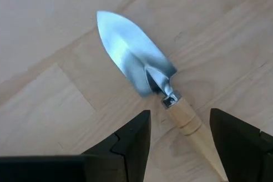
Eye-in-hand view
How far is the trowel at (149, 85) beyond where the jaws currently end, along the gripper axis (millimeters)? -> About 17 millimeters.
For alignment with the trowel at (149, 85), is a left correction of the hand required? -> Yep.
